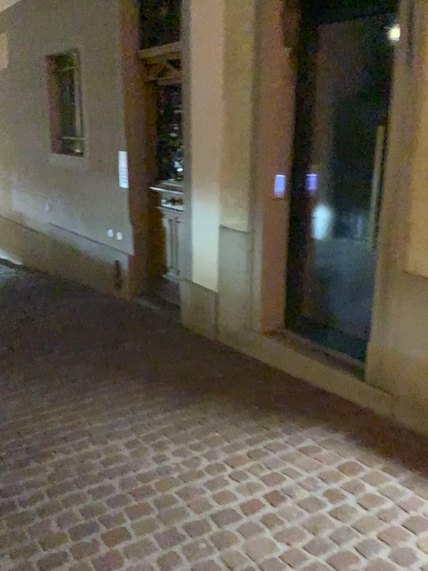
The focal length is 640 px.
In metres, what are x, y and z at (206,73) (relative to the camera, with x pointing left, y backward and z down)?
(0.05, -4.21, -1.41)

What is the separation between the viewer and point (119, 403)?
338 centimetres

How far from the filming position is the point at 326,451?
2.76m

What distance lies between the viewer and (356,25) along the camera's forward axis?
3.20m

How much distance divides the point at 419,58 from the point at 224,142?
1609 mm

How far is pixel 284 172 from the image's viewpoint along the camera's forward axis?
3.75 meters

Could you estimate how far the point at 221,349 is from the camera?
420cm

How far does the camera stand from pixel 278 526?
2.25m

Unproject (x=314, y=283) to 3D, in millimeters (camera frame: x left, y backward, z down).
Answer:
(-596, -3776, -11)

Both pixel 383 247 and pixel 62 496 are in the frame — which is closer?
pixel 62 496

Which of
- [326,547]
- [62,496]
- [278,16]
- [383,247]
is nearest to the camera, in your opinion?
[326,547]

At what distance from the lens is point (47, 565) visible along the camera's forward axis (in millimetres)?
2100

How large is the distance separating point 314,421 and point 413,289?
2.57 feet

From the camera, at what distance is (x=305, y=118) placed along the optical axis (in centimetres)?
360

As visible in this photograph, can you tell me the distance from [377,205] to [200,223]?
5.52ft

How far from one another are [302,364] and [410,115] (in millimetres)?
1530

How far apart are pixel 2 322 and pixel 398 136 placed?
3.42 m

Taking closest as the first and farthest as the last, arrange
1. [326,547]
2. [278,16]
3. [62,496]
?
1. [326,547]
2. [62,496]
3. [278,16]

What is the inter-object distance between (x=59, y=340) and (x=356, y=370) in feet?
7.06

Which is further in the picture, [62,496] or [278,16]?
[278,16]

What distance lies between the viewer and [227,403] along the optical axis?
3321 millimetres

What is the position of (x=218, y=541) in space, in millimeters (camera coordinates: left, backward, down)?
(-15, -2182, 873)
